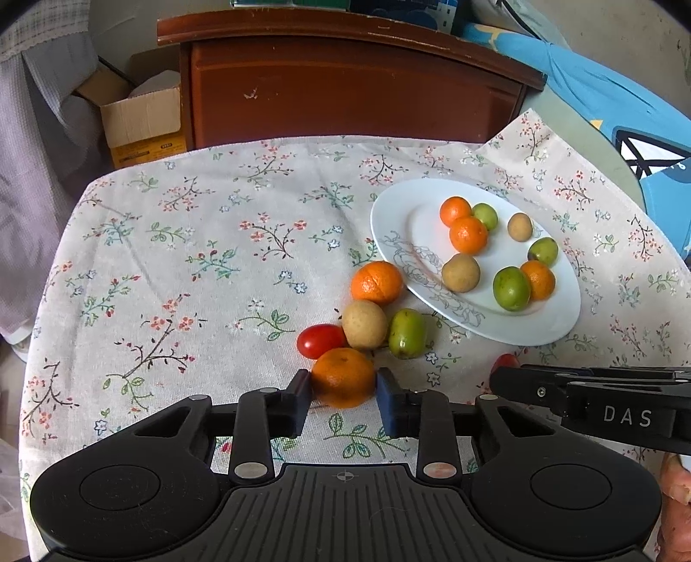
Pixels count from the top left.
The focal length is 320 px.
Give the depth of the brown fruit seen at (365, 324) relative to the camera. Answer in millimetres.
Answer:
182 mm
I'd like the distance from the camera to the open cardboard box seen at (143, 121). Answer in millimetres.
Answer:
343 mm
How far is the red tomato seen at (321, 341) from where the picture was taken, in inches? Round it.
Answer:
7 in
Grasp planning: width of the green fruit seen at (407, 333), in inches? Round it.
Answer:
1 in
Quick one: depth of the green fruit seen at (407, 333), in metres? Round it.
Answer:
0.19 m
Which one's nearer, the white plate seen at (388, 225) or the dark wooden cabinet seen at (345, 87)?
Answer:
the white plate
